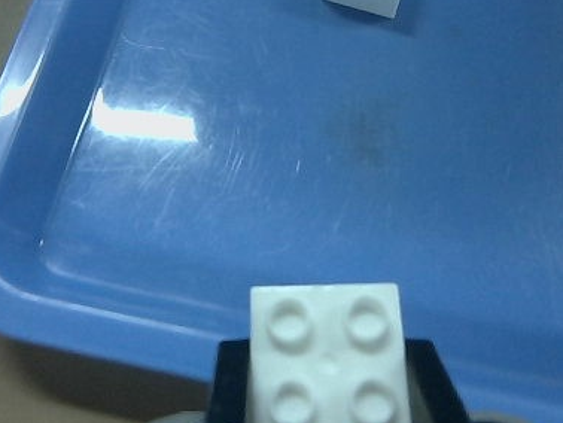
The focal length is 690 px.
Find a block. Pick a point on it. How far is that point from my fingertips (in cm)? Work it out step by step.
Where the fingertips would meet: pixel (326, 388), depth ≈ 16.0 cm
Block: pixel (328, 361), depth ≈ 13.7 cm
Forward = object depth - fingertip depth = 13.7 - 16.0 = -2.3 cm
Right of the fingertips ≈ -0.1 cm
Down from the fingertips ≈ -1.4 cm
Total distance = √(forward² + right² + down²) = √((-2.3)² + (-0.1)² + (-1.4)²) = 2.7 cm
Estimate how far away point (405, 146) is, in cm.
26.4
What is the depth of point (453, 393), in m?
0.126
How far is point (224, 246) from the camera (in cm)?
24.5
